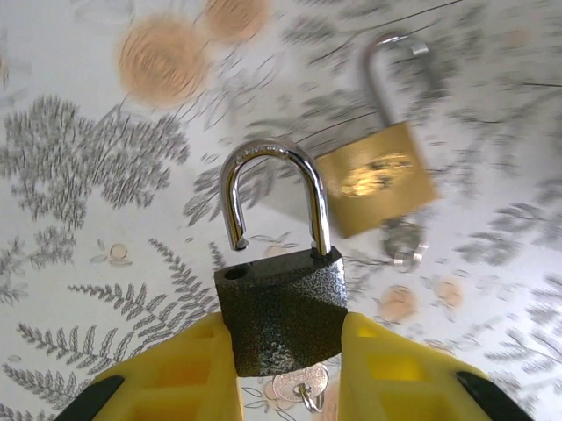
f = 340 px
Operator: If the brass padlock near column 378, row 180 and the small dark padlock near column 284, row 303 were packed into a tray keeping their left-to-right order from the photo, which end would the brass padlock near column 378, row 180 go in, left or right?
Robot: right
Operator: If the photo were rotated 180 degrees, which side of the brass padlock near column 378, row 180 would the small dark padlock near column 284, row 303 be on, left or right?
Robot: right
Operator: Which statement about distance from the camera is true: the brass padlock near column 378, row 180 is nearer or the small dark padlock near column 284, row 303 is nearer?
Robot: the small dark padlock is nearer
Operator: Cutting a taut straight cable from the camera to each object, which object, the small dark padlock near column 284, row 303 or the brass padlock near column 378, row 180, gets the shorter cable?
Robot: the small dark padlock
